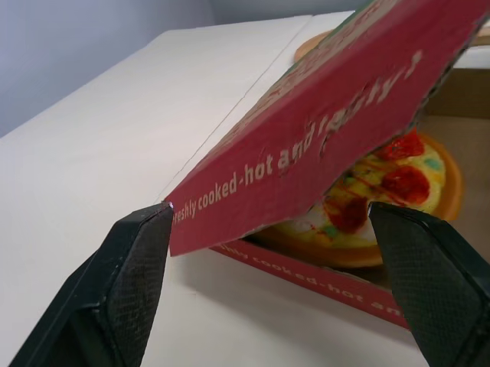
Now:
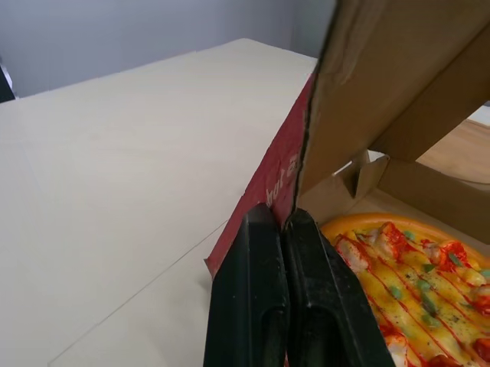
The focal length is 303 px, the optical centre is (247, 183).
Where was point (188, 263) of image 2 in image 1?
hidden
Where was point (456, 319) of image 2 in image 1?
[366, 173]
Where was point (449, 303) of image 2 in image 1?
[360, 164]
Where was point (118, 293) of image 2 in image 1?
hidden
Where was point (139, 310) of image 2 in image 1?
hidden
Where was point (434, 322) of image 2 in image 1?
[349, 181]
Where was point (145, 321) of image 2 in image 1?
hidden
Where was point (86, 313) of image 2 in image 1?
hidden
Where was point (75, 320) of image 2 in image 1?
hidden
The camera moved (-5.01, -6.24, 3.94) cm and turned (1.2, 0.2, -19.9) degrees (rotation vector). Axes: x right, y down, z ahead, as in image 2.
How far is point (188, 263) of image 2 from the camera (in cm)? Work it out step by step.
Same point in image 1: hidden, so can't triangulate
Estimated depth ≈ 24.2 cm
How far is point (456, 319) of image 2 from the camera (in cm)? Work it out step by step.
Same point in image 1: (366, 173)
Lens distortion: small
Without the rotation = (366, 173) rotated by (-1.2, -0.2, 19.9) degrees = (360, 220)
Shift in y = 220 − 319 = -99 px
Pixels from centre = 220 − 183 = 37 px
Depth = (focal length × move down − pixels from centre × move ahead) / shift = (303 × (-6.24) − 37 × 3.94) / (-99) = (-1890.72 − 145.78) / (-99) = -2036.5 / (-99) = 20.6 cm
